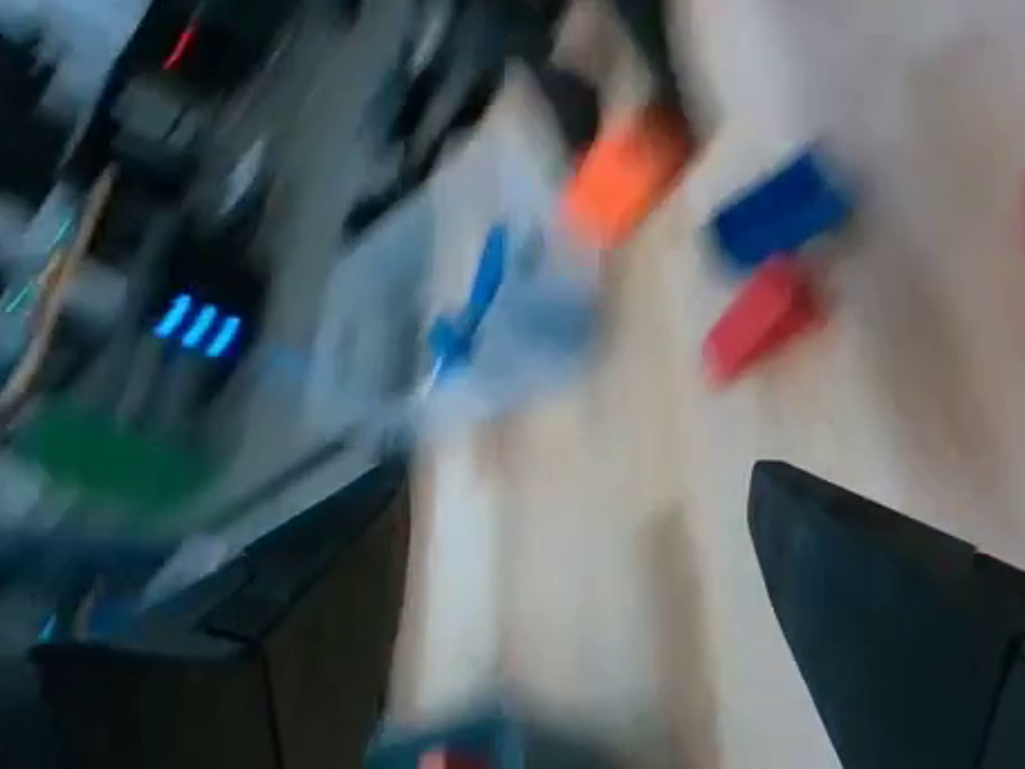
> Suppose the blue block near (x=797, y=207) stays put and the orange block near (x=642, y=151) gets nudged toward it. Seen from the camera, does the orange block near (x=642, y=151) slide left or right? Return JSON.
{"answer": "right"}
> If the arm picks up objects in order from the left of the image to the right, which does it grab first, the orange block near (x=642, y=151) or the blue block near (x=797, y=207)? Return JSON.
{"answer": "the orange block"}
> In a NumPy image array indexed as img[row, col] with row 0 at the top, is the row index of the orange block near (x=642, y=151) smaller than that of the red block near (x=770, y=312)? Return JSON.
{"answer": "yes"}
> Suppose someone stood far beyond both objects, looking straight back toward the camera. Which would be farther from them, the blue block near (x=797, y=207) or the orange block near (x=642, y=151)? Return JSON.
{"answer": "the orange block"}
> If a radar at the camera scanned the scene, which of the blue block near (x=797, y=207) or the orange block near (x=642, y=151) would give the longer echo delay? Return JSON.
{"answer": "the blue block"}
